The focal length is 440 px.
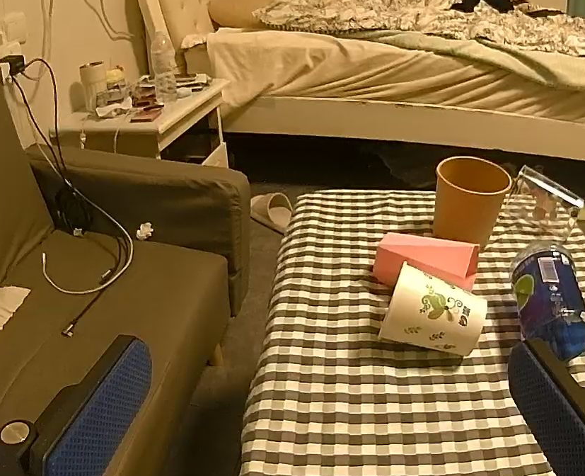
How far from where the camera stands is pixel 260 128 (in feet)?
5.03

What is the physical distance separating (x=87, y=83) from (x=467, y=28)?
1261mm

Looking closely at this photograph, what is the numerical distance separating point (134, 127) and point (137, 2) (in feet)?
2.29

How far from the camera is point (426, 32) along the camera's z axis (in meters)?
1.34

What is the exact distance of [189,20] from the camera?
1510 millimetres

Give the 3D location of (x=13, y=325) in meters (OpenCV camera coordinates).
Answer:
(-0.514, 0.164, 0.672)

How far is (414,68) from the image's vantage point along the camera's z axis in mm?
1321

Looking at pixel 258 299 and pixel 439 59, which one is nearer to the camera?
pixel 258 299

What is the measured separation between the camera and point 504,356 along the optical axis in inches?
13.91

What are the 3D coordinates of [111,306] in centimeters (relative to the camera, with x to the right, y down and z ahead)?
(-32.4, 12.3, 72.6)

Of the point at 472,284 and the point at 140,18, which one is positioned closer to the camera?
the point at 472,284

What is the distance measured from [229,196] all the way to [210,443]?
0.51 meters

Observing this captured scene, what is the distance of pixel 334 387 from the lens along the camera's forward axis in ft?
1.12

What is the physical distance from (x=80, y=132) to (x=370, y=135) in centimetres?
93.9

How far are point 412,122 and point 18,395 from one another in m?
1.35

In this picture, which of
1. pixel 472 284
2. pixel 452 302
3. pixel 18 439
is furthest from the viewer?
pixel 472 284

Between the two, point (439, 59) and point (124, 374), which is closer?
point (124, 374)

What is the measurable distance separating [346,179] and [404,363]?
56.54 inches

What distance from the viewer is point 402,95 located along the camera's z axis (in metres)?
1.38

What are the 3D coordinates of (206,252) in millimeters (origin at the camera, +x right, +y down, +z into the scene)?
(-172, 30, 866)

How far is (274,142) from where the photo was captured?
1.87 meters

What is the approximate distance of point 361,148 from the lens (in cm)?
185.0

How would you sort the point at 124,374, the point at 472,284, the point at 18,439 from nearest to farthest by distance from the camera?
the point at 18,439 < the point at 124,374 < the point at 472,284
